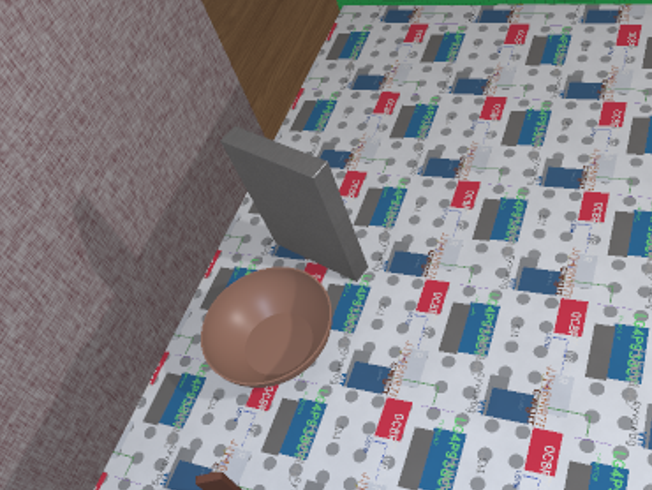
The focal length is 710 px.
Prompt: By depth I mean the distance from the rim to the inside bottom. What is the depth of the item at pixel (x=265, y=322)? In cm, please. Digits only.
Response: 5.4

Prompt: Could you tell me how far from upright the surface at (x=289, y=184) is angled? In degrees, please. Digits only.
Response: 0

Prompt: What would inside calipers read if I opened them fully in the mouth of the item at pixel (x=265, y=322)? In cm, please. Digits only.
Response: 17.5

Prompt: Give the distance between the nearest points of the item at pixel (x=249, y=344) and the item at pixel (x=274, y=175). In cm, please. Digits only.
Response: 4.5

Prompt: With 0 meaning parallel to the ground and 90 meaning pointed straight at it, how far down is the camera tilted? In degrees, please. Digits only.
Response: 49

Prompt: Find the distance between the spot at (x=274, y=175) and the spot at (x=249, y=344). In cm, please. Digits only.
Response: 24.1

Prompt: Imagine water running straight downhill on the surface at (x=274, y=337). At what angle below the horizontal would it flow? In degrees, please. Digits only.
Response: 0

